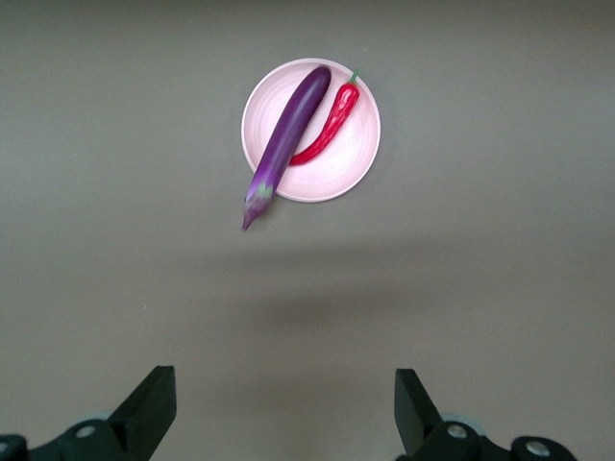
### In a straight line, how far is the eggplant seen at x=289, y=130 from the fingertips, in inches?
approx 15.6in

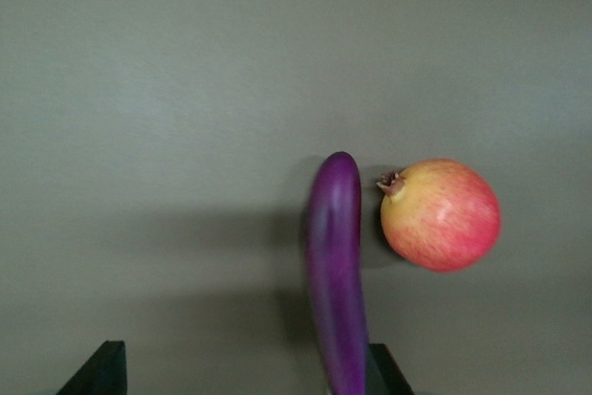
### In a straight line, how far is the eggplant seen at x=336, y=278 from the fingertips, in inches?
approx 5.4in

